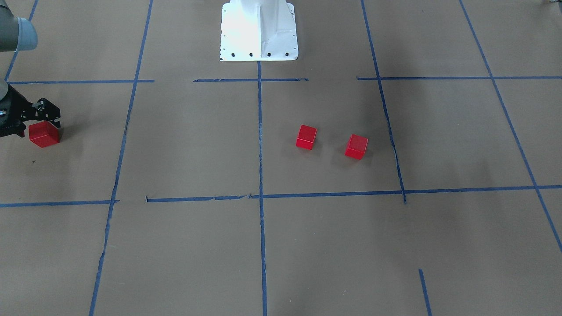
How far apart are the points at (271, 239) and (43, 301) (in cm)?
55.3
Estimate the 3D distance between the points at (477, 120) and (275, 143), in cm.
65.2
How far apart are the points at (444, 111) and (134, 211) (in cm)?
97.9
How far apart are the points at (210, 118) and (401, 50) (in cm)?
71.1
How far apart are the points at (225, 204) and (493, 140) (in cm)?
83.8
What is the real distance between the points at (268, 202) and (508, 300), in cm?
64.7
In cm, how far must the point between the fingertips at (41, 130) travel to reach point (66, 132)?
6.8
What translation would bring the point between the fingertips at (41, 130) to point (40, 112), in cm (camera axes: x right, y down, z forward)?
3.8, -4.1, -5.2
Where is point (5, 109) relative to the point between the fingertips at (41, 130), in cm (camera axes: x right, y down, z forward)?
4.8, -3.0, -15.9
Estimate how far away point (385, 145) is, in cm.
92.1
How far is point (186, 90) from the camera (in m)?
0.968
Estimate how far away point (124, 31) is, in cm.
106.0
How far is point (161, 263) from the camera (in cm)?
75.3
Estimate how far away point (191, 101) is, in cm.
95.4
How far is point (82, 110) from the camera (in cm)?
92.1
